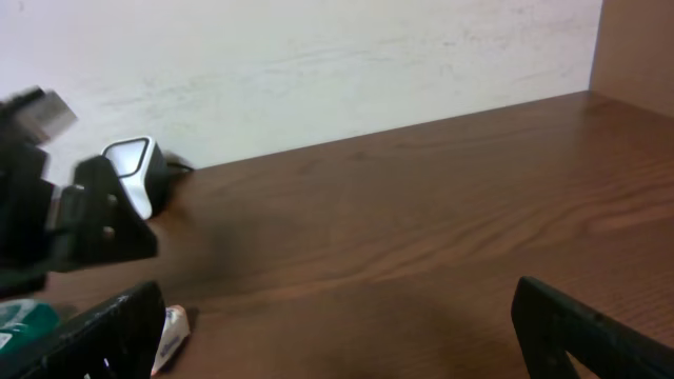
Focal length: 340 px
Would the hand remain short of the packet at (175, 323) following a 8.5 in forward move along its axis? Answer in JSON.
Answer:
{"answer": false}
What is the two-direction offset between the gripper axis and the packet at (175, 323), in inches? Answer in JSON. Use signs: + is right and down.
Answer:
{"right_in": -5.2, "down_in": 5.9}
